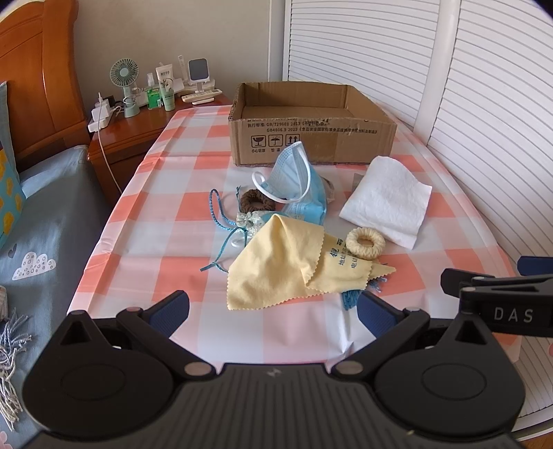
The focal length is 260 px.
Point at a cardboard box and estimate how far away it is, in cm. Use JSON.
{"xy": [340, 126], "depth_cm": 33.8}
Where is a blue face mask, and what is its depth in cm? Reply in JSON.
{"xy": [292, 184], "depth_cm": 25.2}
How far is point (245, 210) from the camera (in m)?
0.300
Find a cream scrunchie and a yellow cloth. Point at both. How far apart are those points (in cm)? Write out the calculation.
Cream scrunchie: at (367, 253), depth ≈ 25.2 cm
Yellow cloth: at (290, 259), depth ≈ 24.9 cm
Gap across the image ≈ 8.0 cm
Depth gap = 25.2 − 24.9 = 0.3 cm
Straight-line distance = √(gap across the image² + depth gap²) = √(8.0² + 0.3²) = 8.0 cm
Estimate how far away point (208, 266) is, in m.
0.258
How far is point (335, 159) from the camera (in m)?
0.379
